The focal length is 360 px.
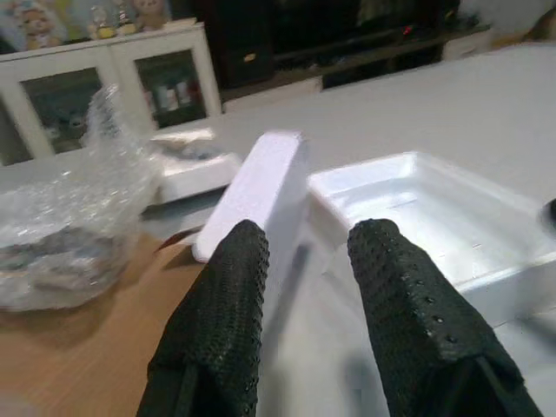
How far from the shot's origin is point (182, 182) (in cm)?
31.3

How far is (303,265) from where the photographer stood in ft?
0.741

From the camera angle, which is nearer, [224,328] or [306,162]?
[224,328]

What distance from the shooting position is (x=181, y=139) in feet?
1.078

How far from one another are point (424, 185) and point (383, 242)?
21.5cm

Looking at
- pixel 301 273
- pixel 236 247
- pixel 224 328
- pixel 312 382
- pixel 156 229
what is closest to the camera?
pixel 224 328

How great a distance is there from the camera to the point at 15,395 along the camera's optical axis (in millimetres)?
163

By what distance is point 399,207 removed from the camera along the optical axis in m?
0.271

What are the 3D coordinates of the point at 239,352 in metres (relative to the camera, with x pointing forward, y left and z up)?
(0.062, 0.007, -0.026)

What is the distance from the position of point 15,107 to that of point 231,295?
1.240m

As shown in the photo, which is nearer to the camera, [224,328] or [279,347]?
[224,328]

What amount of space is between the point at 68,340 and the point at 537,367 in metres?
0.225

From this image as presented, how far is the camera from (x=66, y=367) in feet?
0.566

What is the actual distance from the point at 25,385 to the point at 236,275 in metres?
0.162

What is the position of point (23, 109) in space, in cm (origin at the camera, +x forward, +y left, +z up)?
(102.5, 74.7, 27.4)

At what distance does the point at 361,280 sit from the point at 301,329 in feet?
0.335

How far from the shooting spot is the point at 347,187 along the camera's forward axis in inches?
10.95

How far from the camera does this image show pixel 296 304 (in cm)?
19.7

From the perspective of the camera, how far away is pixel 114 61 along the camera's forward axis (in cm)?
112.0

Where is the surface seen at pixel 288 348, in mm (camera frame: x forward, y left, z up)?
(173, -4, -71)

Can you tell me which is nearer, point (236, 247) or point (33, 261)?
point (236, 247)

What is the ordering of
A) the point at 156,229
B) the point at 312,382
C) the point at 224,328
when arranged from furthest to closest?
the point at 156,229 → the point at 312,382 → the point at 224,328

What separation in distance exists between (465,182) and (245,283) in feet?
0.792
